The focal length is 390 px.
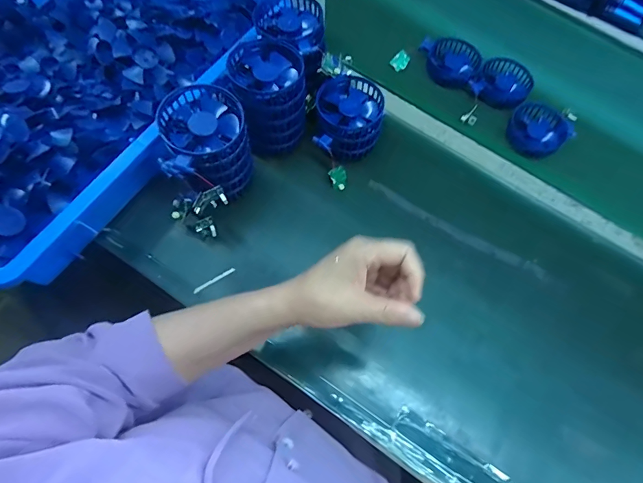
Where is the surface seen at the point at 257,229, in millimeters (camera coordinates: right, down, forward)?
(-80, -15, 510)

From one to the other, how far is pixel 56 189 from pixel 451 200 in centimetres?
48.5

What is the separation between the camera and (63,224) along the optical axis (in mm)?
435

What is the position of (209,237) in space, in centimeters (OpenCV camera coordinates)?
(-14.0, -0.5, 51.2)

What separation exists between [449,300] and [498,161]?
239mm

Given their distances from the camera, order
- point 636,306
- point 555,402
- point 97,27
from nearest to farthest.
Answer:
point 555,402
point 636,306
point 97,27

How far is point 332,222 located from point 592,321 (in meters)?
0.372

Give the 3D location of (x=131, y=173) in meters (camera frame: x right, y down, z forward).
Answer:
(-0.220, -0.080, 0.480)

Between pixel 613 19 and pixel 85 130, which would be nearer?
pixel 85 130

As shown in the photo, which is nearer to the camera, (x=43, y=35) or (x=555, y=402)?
(x=555, y=402)

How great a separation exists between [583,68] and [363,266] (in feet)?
1.961

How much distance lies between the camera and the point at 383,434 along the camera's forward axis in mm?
429

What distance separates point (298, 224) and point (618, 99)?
0.580 meters

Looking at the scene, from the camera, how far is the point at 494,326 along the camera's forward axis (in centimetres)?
48.0

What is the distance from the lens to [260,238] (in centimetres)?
50.9

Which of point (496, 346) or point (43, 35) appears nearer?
point (496, 346)

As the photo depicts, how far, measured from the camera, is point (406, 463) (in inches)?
16.47

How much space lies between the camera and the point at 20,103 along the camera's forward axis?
530 mm

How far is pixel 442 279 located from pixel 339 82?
0.980 ft

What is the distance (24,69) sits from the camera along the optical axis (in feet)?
1.906

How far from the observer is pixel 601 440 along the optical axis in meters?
0.434

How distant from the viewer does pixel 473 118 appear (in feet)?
1.973

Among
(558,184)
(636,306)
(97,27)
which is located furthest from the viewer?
(558,184)
